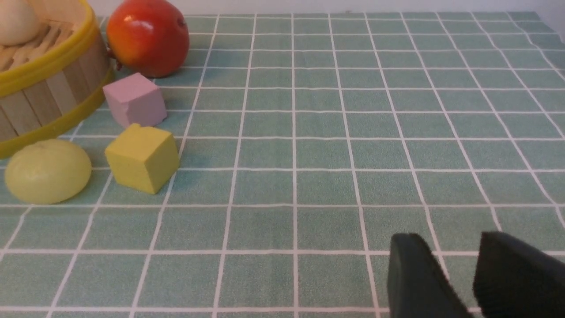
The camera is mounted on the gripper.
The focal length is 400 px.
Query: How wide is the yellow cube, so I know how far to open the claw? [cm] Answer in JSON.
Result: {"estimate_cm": 5.5}
